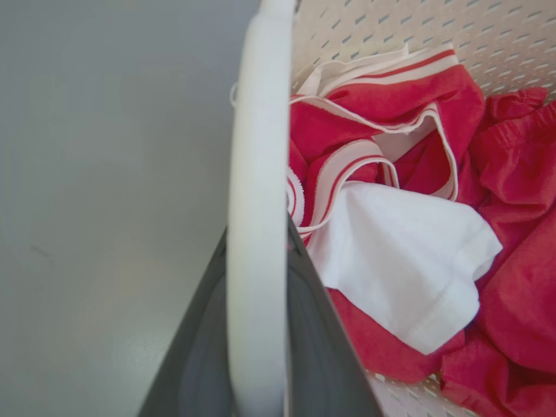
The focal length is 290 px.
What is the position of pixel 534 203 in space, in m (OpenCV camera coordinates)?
(0.136, -0.003, 0.156)

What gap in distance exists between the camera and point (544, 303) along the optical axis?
0.492 feet

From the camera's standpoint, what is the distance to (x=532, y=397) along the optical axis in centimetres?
14.1

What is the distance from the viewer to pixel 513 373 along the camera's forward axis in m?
0.156

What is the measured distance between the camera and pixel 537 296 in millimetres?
151

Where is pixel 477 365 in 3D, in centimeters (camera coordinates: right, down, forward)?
(10.6, 8.3, 15.6)

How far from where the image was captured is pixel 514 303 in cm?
15.3

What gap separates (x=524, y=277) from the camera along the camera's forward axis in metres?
0.154

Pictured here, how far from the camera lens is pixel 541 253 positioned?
153mm

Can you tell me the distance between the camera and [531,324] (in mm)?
150

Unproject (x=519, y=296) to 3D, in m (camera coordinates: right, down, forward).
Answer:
(0.125, 0.046, 0.153)

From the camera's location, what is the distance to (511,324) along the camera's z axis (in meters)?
0.154
